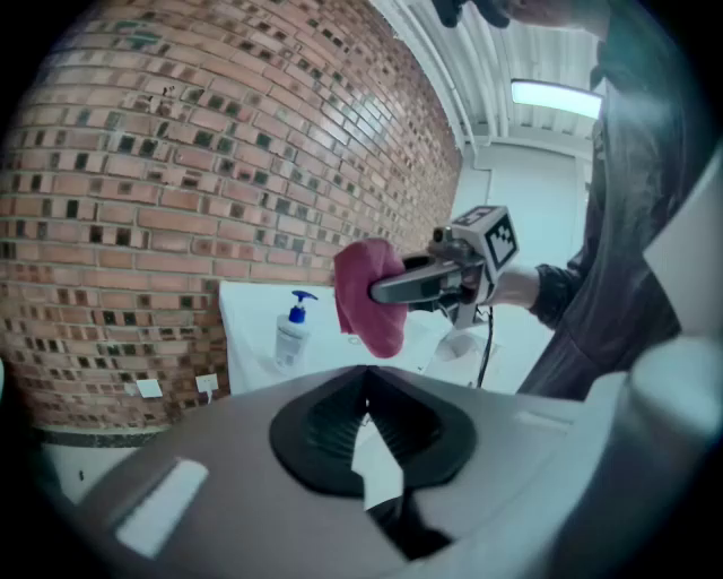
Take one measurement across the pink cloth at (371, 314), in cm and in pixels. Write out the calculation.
True size ≈ 13.7 cm
Opposite edges: (367, 240), (374, 355)
Size in the image = √((374 - 367)² + (355 - 240)²) = 115 px
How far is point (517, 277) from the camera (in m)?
0.18
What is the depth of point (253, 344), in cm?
34.1
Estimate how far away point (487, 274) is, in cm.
16.2
